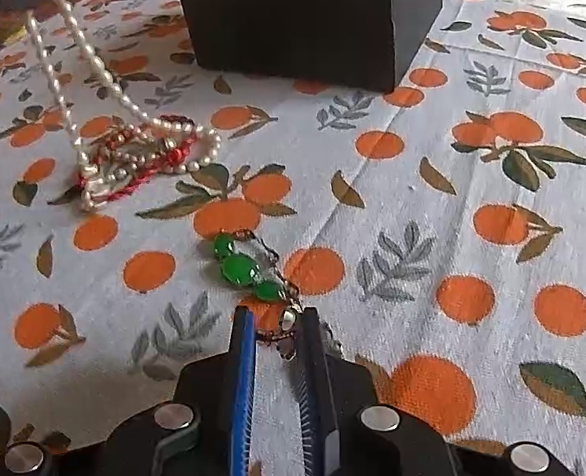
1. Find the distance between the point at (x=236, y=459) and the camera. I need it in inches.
3.0 inches.
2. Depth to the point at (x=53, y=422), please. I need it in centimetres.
13.5 centimetres.
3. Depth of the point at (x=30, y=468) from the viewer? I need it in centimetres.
6.4 centimetres.
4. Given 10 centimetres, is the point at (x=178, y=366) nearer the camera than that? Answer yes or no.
No.
